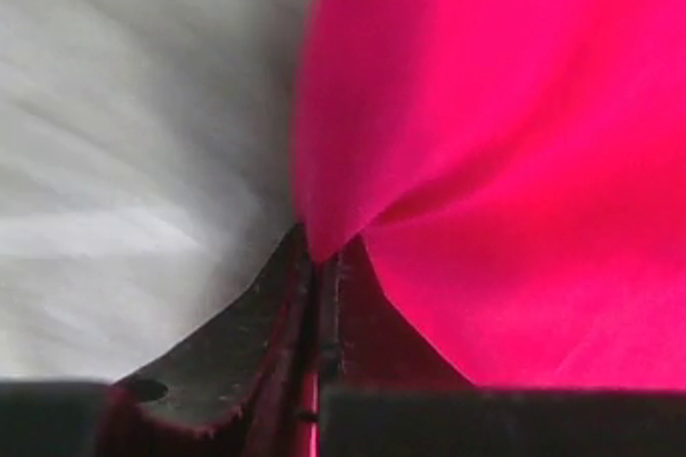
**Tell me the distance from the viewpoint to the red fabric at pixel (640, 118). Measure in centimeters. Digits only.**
14

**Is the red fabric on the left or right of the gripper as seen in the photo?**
right

